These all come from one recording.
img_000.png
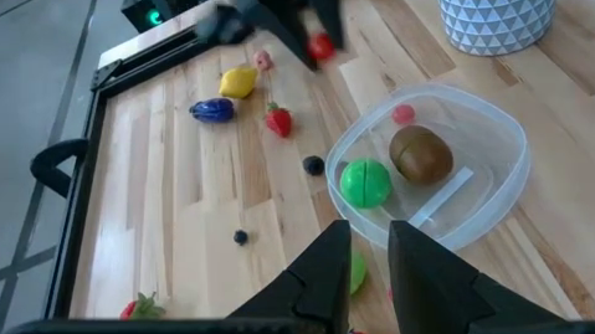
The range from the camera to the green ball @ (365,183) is 0.375 m.
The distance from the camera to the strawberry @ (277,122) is 0.504 m.
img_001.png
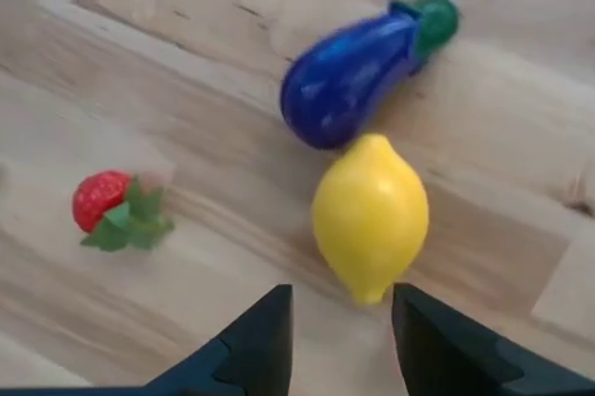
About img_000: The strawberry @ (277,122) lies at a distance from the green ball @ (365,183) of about 0.180 m.
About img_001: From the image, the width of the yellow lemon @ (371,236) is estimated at 0.046 m.
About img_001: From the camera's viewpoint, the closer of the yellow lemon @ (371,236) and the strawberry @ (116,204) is the yellow lemon.
